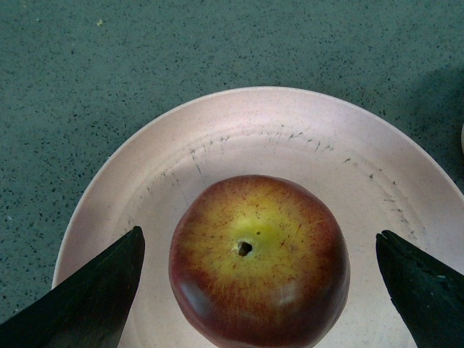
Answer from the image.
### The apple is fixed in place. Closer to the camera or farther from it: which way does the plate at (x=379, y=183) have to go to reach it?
closer

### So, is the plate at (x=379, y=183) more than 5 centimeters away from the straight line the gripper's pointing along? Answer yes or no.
yes

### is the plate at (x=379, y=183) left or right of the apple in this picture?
right

